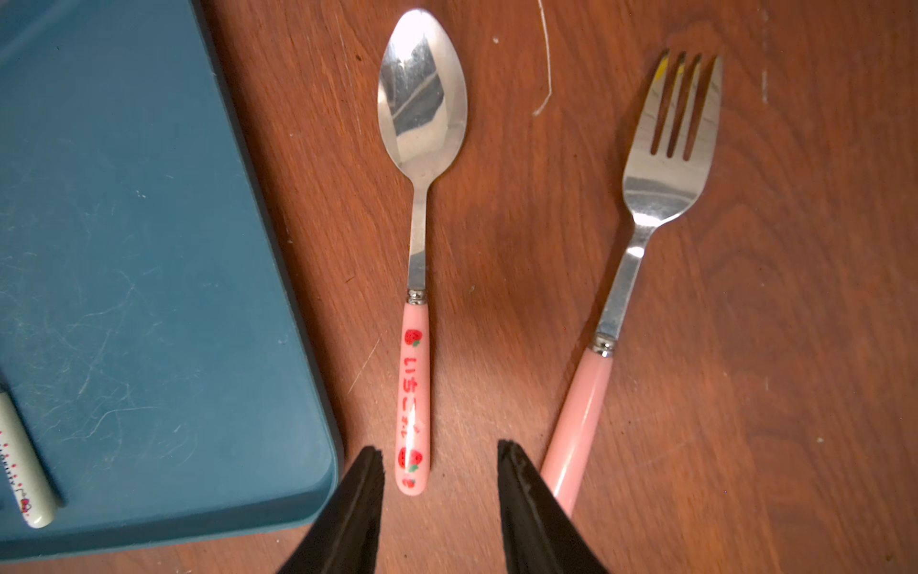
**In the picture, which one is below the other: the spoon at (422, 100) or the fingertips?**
The fingertips appear below the spoon at (422, 100) in the picture.

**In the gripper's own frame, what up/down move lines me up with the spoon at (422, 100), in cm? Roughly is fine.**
It's 9 centimeters up.

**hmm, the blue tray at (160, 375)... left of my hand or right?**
Should be left.

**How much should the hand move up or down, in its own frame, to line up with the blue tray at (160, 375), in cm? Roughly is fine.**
Shift 3 centimeters down.

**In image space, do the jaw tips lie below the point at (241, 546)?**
No.

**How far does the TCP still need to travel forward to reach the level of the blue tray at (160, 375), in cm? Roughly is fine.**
7 centimeters more.

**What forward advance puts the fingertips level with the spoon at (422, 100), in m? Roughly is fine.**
Approximately 0.07 meters.

